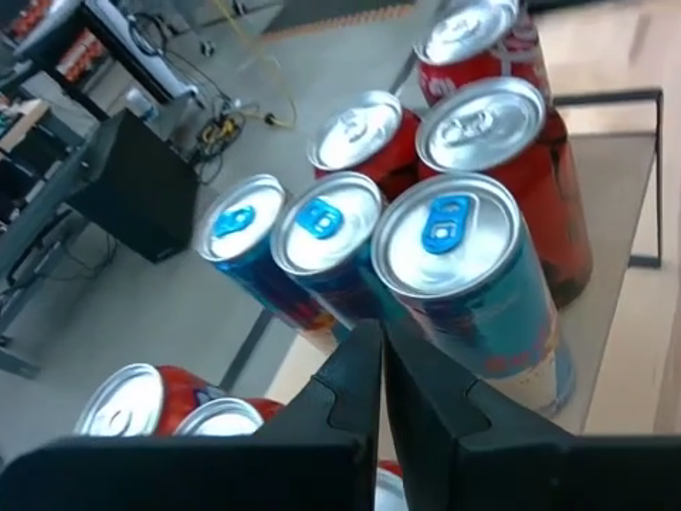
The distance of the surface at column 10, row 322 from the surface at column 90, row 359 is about 0.7 meters.
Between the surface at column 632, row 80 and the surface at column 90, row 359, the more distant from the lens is the surface at column 90, row 359.
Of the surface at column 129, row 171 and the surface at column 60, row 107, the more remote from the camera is the surface at column 60, row 107.
